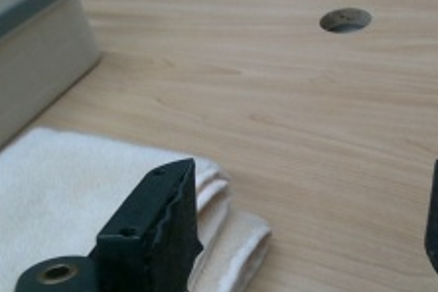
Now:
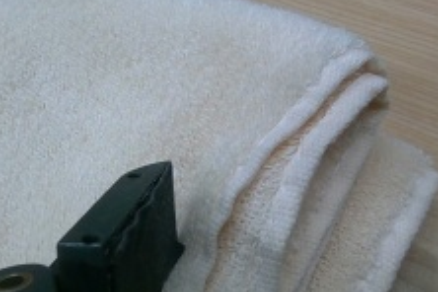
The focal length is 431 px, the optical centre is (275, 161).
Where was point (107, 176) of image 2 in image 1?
[88, 242]
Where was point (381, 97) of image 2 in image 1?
[225, 190]
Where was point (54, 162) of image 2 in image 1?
[59, 239]
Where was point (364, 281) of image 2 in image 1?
[223, 278]
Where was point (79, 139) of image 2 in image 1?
[72, 226]
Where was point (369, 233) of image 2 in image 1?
[226, 256]
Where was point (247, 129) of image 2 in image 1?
hidden
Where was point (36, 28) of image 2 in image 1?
[45, 172]
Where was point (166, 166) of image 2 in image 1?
on the gripper
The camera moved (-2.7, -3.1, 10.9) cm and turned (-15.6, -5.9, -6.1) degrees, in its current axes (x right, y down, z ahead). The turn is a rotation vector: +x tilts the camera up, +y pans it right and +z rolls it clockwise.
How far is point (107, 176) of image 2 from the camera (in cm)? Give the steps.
Match in image 1: (88, 242)
Lens distortion: small
With the camera's turn undone = (88, 242) rotated by (15.6, 5.9, 6.1) degrees = (139, 106)
Shift in y = 106 - 176 = -70 px
Pixels from centre = 106 - 161 = -55 px
Depth = (focal length × move down - pixels from centre × move ahead) / shift = (431 × (-3.1) - (-55) × 10.9) / (-70) = (-1336.1 - (-599.5)) / (-70) = -736.6 / (-70) = 10.5 cm
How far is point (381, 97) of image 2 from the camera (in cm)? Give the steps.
Match in image 1: (225, 190)
Lens distortion: small
With the camera's turn undone = (225, 190) rotated by (15.6, 5.9, 6.1) degrees = (273, 68)
Shift in x = 273 - 381 = -108 px
Pixels from centre = 273 - 275 = -2 px
Depth = (focal length × move right - pixels from centre × move ahead) / shift = (431 × (-2.7) - (-2) × 10.9) / (-108) = (-1163.7 - (-21.8)) / (-108) = -1141.9 / (-108) = 10.6 cm
